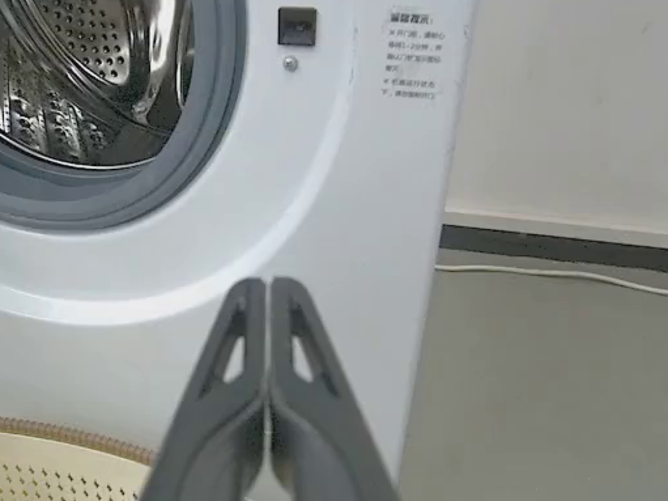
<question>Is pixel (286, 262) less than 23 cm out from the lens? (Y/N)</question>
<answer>N</answer>
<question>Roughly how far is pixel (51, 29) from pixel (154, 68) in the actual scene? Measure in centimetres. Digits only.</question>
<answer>13.1</answer>
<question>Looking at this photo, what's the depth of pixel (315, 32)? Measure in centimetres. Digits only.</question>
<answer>37.6</answer>
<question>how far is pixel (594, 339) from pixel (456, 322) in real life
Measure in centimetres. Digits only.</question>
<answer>17.8</answer>
